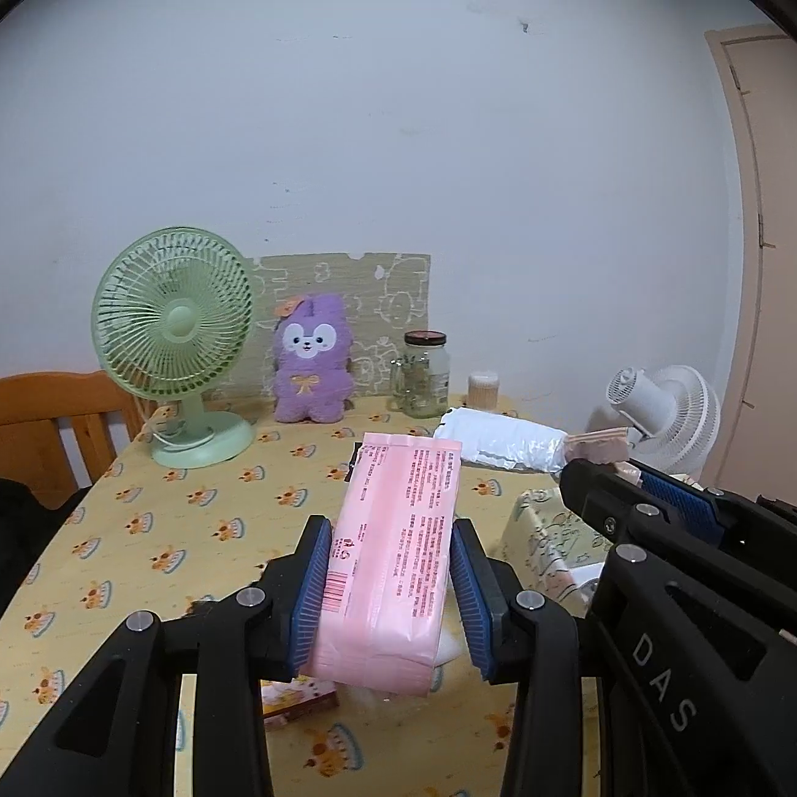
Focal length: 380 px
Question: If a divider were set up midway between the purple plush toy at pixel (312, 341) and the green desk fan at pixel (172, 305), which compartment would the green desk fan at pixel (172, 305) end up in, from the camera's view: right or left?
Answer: left

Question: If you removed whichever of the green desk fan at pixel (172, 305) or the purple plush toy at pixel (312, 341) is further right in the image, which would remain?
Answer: the green desk fan

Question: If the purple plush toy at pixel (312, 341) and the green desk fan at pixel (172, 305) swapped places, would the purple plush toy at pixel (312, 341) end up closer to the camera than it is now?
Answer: yes

